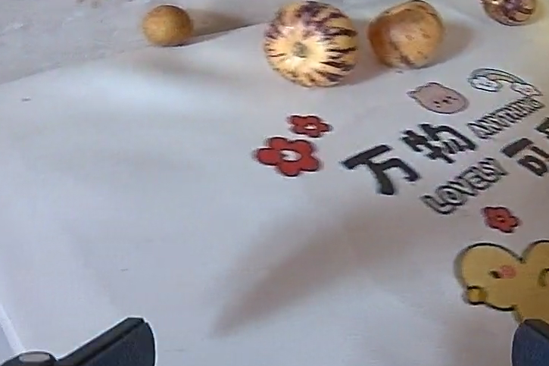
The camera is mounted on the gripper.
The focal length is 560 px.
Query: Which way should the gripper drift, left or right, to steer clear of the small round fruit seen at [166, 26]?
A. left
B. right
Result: B. right
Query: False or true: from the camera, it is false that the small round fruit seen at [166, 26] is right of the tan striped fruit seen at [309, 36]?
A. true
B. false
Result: A. true
